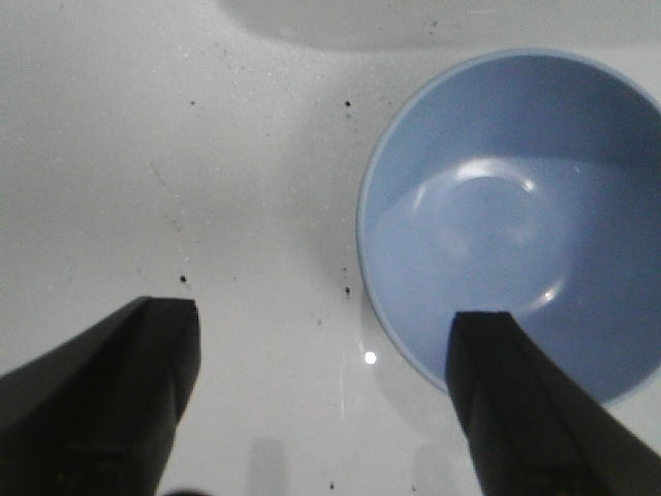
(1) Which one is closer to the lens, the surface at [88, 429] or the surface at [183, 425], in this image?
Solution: the surface at [88, 429]
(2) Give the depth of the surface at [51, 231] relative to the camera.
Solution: about 24.2 centimeters
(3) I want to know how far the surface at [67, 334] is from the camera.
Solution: about 23.9 centimeters
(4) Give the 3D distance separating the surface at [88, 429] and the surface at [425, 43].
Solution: about 23.0 centimeters
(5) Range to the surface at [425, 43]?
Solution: about 25.3 centimeters
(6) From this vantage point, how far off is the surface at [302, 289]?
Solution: about 24.4 centimeters
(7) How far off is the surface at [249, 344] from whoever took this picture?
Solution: about 24.2 centimeters
